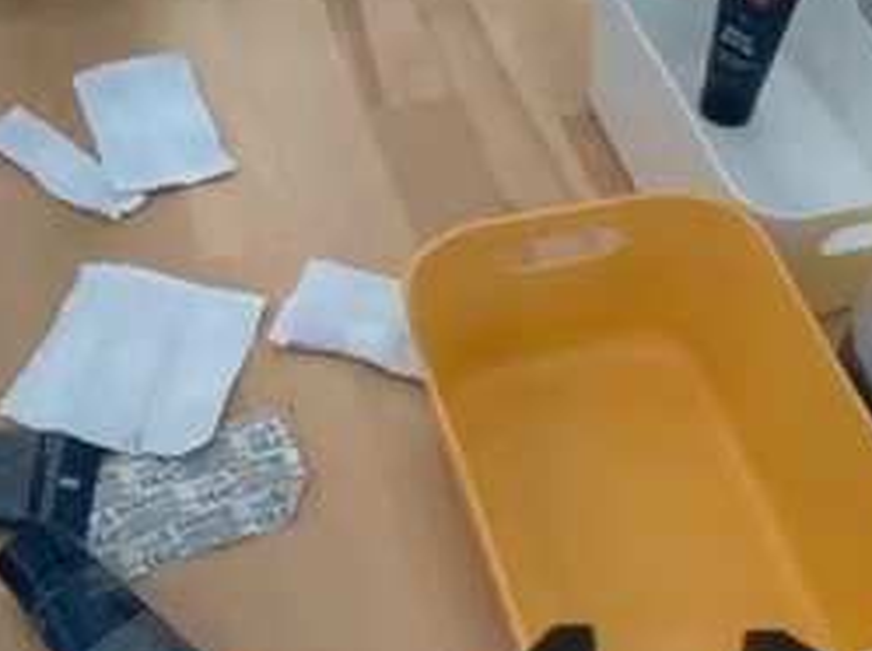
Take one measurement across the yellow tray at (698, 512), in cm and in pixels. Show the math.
Physical size ≈ 15.2 cm
Edges: (477, 527), (842, 374)
Size in pixels = √((842 - 477)² + (527 - 374)²) = 396 px
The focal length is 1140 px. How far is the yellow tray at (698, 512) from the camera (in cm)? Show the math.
Distance from the camera = focal length · physical size / size in pixels = 1140 · 15.2 / 396 = 43.8 cm
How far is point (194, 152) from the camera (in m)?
0.537
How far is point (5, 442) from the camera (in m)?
0.430
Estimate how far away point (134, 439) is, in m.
0.450
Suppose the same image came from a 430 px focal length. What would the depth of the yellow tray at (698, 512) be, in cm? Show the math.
Distance from the camera = focal length · physical size / size in pixels = 430 · 15.2 / 396 = 16.5 cm
